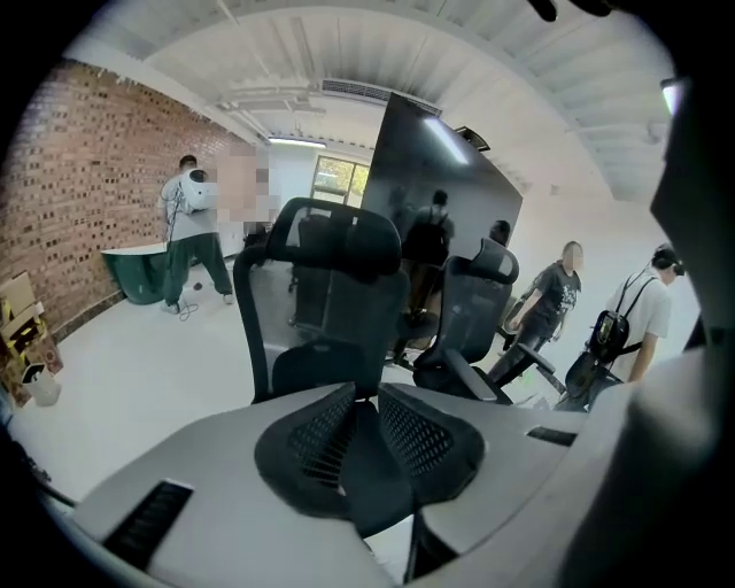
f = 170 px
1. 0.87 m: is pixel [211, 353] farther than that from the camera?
yes
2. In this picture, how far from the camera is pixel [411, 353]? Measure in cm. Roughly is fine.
Roughly 162 cm from the viewpoint.
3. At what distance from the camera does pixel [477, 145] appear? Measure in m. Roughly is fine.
I'd say 0.76 m.
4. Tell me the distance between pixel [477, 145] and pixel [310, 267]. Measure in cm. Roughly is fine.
About 121 cm, straight-line.
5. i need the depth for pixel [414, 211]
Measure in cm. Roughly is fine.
Around 74 cm.
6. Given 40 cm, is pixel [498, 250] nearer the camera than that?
no
